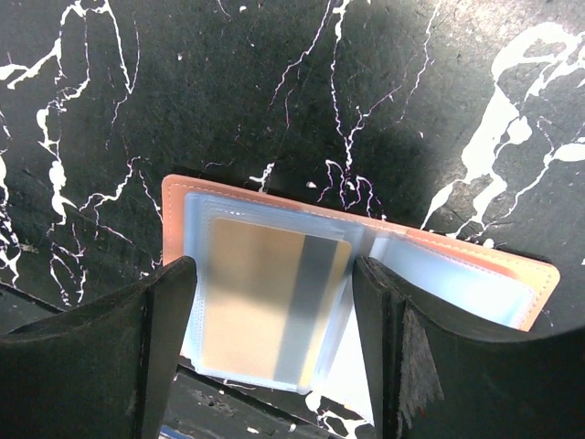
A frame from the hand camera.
Which is more close to camera, the spot at <315, 279> or the spot at <20, 422>?
The spot at <20, 422>
depth of the spot at <138, 225>
Report lengths in cm. No need to be exact.
17 centimeters
Straight-line distance, the spot at <244, 130> to the spot at <408, 140> (cm)? No need to be exact.
6 centimeters
Where along the depth axis is the spot at <244, 130>, counting from the camera (cm)? No need to be exact.
14 centimeters
The spot at <97, 115> is it farther from camera than the spot at <408, 140>?
Yes
